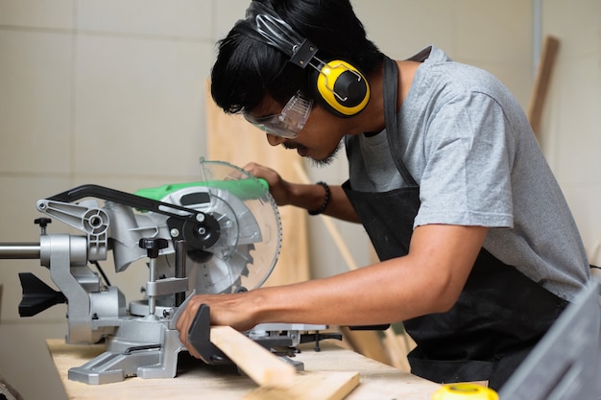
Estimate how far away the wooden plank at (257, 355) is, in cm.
109.0
